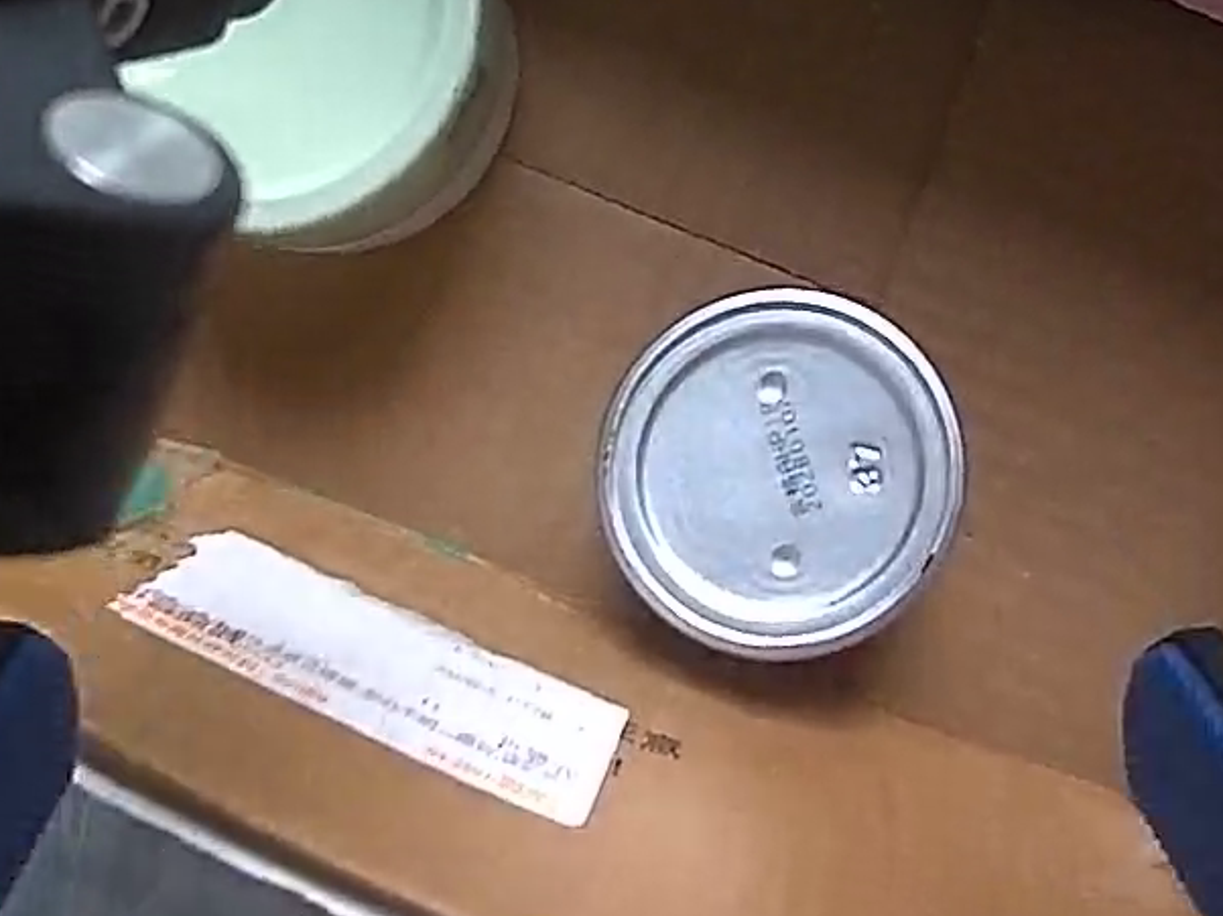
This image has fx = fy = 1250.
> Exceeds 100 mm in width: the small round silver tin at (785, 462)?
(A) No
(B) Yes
A
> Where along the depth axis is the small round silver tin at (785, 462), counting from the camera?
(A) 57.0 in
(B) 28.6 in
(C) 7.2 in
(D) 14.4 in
C
